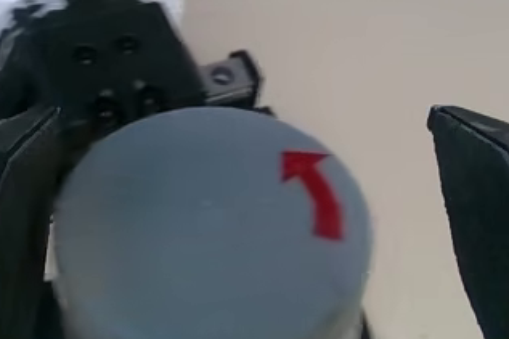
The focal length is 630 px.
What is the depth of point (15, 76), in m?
0.172
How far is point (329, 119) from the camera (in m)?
0.410
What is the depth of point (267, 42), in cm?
46.0
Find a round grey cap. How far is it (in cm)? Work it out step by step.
Location: (212, 228)
Edge pixels: (55, 248), (370, 248)
Apparent size = 370 − 55 = 315 px
Actual size ≈ 5.4 cm
Distance from the camera = focal length × actual size / apparent size = 630 × 5.4 / 315 = 10.8 cm
